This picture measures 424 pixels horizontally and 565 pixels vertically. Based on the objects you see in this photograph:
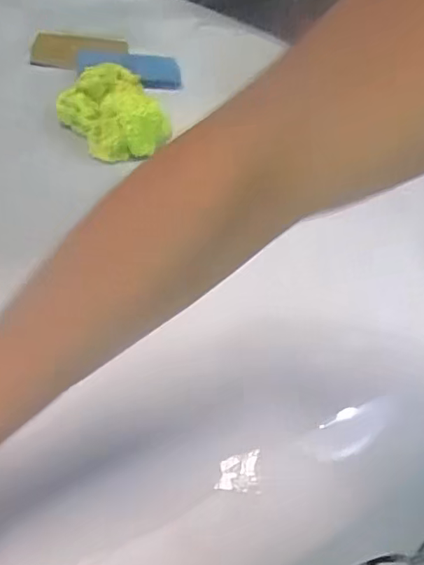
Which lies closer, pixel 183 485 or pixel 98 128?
pixel 183 485

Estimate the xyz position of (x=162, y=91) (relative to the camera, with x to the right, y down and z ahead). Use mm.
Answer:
(-70, -261, 755)

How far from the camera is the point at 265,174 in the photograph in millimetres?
235

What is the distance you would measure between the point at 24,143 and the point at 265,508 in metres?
0.48

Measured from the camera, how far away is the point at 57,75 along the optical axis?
27.96 inches

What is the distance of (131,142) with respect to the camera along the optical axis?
0.61 meters

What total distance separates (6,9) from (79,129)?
43.3 centimetres

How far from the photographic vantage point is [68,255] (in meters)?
0.27

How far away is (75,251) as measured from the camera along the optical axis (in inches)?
10.52

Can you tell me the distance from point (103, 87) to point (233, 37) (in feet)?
1.38

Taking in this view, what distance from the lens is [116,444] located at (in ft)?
1.32

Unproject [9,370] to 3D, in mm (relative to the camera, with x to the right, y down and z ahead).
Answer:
(-109, 47, 272)

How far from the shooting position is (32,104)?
25.33 inches

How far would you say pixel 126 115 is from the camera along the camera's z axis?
0.59 metres

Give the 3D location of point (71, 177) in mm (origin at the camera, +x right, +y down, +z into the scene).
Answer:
(-166, -120, 622)

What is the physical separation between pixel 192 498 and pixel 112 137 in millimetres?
404

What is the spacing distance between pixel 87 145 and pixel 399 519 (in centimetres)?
51.9

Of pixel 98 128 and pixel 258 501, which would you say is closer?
pixel 258 501

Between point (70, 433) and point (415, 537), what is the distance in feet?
1.07

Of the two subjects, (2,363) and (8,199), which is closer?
(2,363)

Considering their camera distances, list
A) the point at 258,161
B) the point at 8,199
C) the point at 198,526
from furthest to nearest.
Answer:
the point at 8,199 → the point at 198,526 → the point at 258,161

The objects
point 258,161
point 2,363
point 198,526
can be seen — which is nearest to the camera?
point 258,161

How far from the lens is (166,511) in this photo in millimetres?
379
